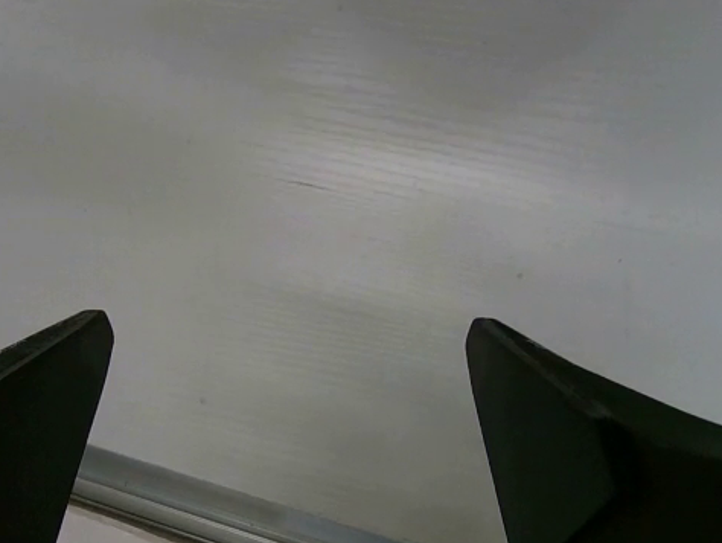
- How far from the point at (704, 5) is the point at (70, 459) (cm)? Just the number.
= 27.2
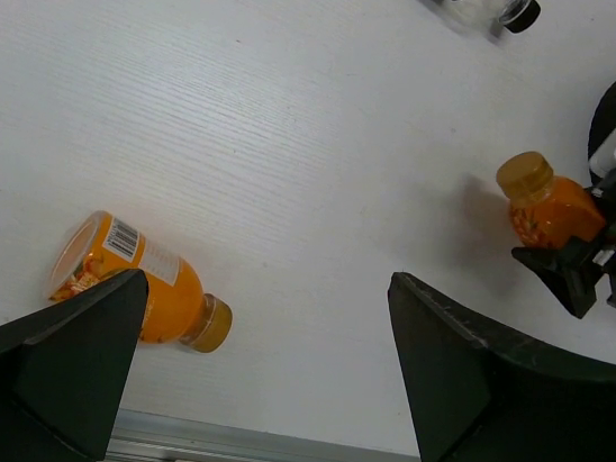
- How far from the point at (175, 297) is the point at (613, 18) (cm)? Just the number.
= 54.2
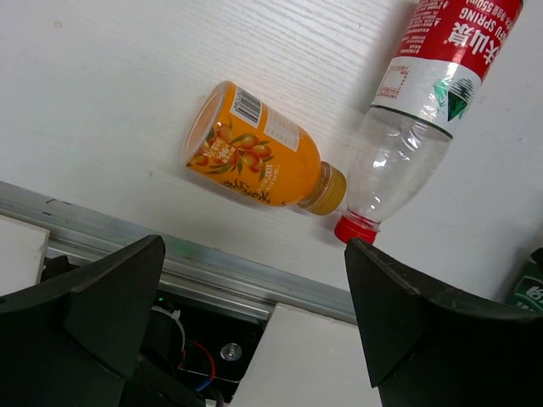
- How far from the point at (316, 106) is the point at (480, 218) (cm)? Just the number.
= 18.7
